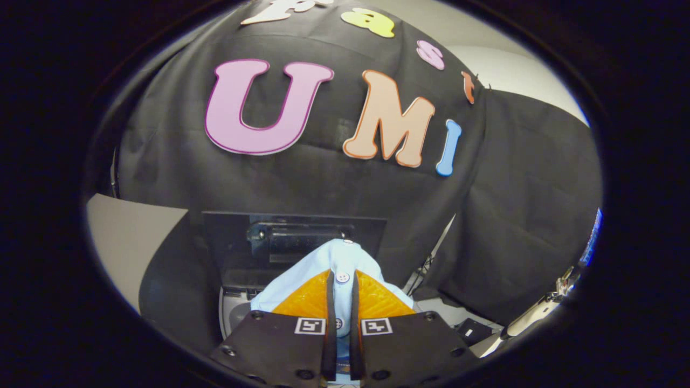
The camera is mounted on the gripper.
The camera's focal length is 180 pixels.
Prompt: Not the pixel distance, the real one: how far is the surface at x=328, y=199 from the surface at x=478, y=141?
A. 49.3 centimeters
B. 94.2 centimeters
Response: B

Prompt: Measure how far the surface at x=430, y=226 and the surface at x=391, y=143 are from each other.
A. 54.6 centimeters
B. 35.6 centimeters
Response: A

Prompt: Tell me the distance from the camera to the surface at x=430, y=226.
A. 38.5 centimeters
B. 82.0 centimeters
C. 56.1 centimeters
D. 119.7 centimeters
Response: B

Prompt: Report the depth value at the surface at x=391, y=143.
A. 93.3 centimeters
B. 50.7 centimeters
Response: B

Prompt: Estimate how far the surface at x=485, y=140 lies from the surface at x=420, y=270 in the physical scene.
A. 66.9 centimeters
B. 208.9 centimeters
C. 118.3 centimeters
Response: C

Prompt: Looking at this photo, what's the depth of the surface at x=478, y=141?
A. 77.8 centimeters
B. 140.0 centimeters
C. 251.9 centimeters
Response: A

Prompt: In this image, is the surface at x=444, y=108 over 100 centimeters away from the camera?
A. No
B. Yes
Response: A

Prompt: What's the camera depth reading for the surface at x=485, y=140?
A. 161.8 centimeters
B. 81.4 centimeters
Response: B

